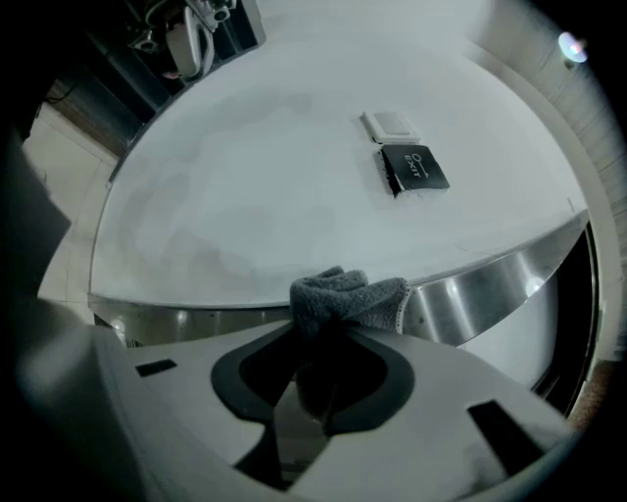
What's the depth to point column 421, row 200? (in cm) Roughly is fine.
around 16 cm

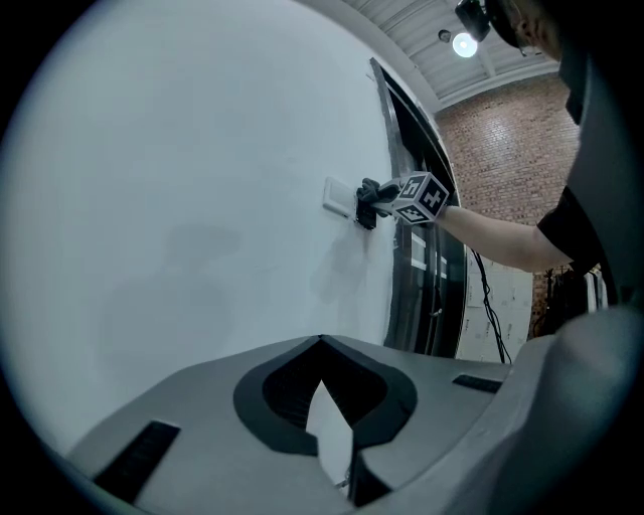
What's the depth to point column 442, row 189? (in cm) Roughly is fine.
around 22 cm

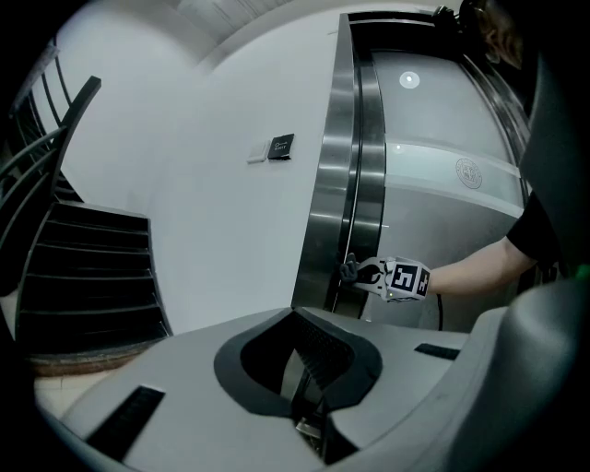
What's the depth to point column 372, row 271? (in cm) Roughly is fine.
around 33 cm

